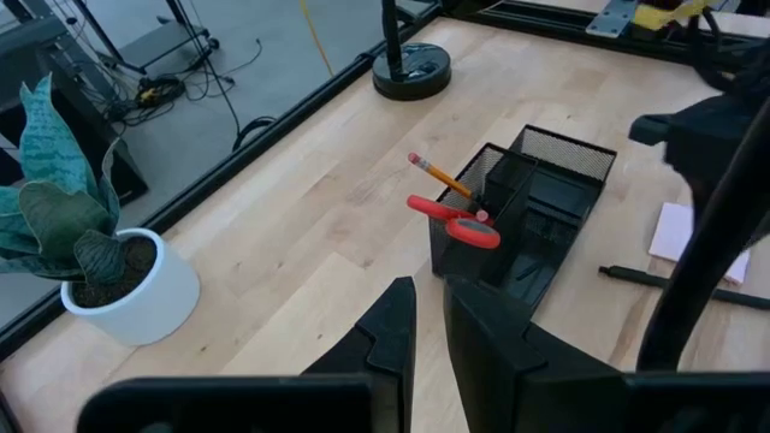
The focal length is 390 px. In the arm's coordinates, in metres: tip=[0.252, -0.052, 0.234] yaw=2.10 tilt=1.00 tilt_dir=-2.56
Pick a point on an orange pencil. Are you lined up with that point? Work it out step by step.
Orange pencil: at (428, 168)
Where the gripper would land if lowered vertically: below the picture
Gap right in the picture ≈ 0.011 m
Gap up in the picture ≈ 0.166 m
Picture right, in the arm's axes = (cos(yaw), sin(yaw)) = (cos(2.10), sin(2.10)) = (-0.505, 0.863)
Picture up, in the arm's axes = (-sin(yaw), cos(yaw)) = (-0.863, -0.505)
Move = gap right × picture right + gap up × picture up = 0.011 × (-0.505, 0.863) + 0.166 × (-0.863, -0.505) = (-0.149, -0.074) m
New position = tip + move = (0.252, -0.052) + (-0.149, -0.074) = (0.103, -0.126) m
Length of the move = √((-0.149)² + (-0.074)²) = 0.166 m
Lined up (within 0.02 m)? 0.166 ≥ 0.02, so no
